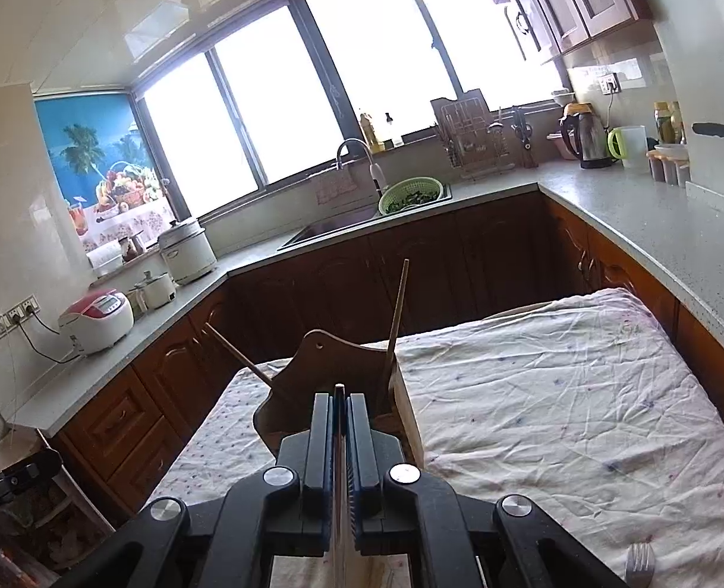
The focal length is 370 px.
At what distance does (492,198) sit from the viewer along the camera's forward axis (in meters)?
1.293

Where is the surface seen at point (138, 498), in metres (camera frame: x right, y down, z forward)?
(-0.735, 0.679, 0.910)

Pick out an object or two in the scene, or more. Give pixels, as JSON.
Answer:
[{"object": "wooden utensil holder", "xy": [408, 413]}, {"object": "fork", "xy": [639, 558]}]

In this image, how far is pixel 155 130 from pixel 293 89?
1.101 meters

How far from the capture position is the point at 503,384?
0.458m

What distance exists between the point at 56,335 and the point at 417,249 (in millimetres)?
1620

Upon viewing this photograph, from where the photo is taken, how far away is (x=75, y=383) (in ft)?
3.093

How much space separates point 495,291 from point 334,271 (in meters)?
0.683

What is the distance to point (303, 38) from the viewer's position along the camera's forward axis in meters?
1.795

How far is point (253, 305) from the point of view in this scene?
5.623 feet

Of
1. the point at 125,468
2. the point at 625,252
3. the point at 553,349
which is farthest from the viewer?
the point at 125,468

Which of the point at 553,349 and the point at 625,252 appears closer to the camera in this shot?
the point at 553,349

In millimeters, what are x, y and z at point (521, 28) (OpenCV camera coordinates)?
(765, -1233, 1250)

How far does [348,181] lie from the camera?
1.925m

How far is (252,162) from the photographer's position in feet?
7.172

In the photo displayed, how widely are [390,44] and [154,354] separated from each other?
6.520 feet

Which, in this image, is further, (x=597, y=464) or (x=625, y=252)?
(x=625, y=252)

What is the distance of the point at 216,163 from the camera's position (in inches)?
88.24
